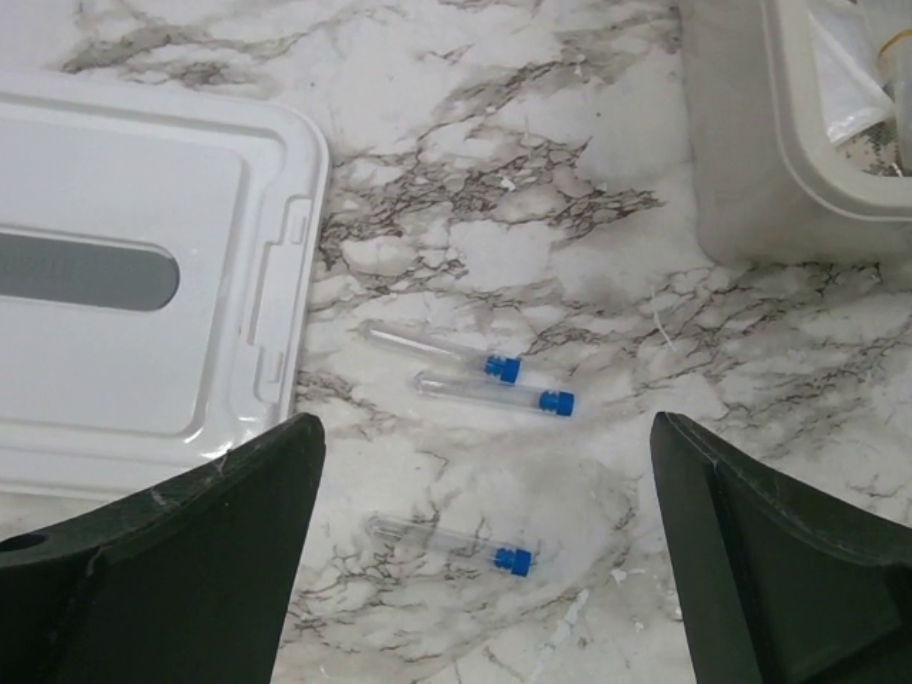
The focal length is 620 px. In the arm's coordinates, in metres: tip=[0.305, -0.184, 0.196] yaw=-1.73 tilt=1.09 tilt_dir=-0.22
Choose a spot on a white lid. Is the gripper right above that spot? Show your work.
White lid: at (104, 366)
Spot straight below the gripper: (464, 458)
Offset right in the image ≈ -0.176 m
Offset up in the image ≈ 0.044 m
Image right, in the arm's axes = (cos(yaw), sin(yaw)) = (cos(-1.73), sin(-1.73)) = (-0.159, -0.987)
Image up, in the arm's axes = (-sin(yaw), cos(yaw)) = (0.987, -0.159)
Move = offset right * image right + offset up * image up = -0.176 * (-0.159, -0.987) + 0.044 * (0.987, -0.159) = (0.071, 0.167) m
Goal = tip + move = (0.305, -0.184) + (0.071, 0.167) = (0.376, -0.017) m
Distance to move = sqrt(0.071^2 + 0.167^2) = 0.181 m
Lined up (within 0.02 m)? 0.181 >= 0.02, so no
